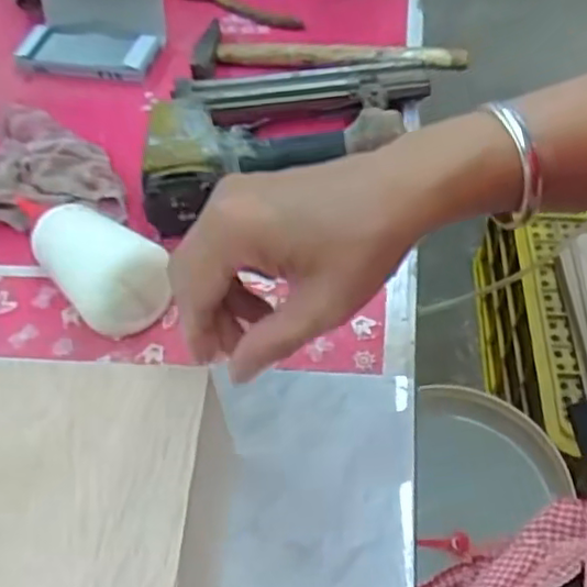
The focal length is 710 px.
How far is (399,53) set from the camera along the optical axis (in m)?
0.622

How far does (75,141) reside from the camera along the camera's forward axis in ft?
1.900

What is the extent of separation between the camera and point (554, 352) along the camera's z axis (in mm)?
885

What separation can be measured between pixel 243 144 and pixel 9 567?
12.87 inches

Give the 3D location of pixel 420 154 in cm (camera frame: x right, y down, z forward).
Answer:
(5.7, -6.2, 31.3)

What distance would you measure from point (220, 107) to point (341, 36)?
22.6 centimetres

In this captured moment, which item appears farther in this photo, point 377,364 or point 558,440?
point 558,440

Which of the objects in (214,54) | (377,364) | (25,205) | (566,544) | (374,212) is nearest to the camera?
(374,212)

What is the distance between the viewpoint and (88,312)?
0.453 meters

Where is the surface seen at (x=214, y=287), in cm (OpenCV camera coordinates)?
(-3.4, -0.3, 31.4)

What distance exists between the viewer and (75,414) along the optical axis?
0.323 meters

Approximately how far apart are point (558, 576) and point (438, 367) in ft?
3.368

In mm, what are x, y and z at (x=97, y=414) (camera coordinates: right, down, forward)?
(-86, 54, 322)

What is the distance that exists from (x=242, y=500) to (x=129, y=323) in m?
0.144

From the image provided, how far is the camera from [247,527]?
37.6 cm

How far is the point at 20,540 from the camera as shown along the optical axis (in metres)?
0.295

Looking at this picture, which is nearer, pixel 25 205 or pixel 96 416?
pixel 96 416

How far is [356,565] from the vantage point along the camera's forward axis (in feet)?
1.193

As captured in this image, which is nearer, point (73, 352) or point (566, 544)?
point (566, 544)

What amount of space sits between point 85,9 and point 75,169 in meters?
0.214

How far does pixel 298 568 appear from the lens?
363 mm

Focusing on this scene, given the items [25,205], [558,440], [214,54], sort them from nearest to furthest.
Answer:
[25,205]
[214,54]
[558,440]

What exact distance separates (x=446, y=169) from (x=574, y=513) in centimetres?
21.0
